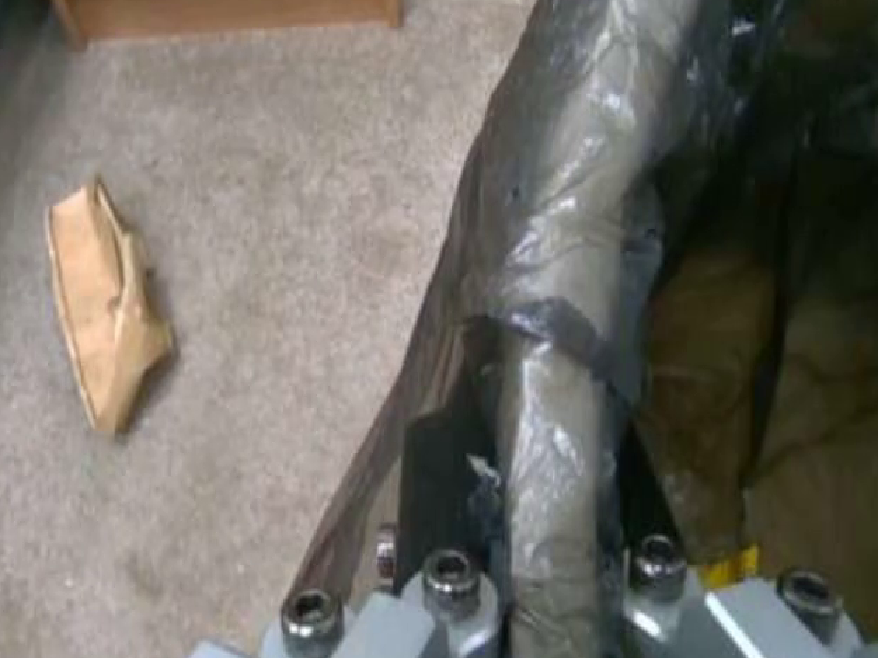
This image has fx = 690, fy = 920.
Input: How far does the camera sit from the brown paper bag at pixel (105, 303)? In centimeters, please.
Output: Around 59.1 cm.
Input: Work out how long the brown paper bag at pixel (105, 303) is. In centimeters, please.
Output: It measures roughly 18.6 cm.
